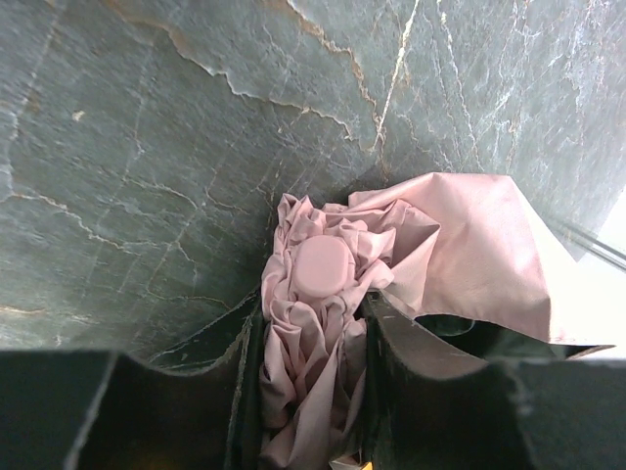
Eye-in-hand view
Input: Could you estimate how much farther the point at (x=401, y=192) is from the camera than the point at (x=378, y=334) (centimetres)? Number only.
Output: 4.4
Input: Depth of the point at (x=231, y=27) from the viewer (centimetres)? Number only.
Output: 8.7
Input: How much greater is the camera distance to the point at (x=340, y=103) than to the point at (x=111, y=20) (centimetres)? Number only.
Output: 4.9
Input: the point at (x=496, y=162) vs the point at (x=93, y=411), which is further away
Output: point at (x=496, y=162)
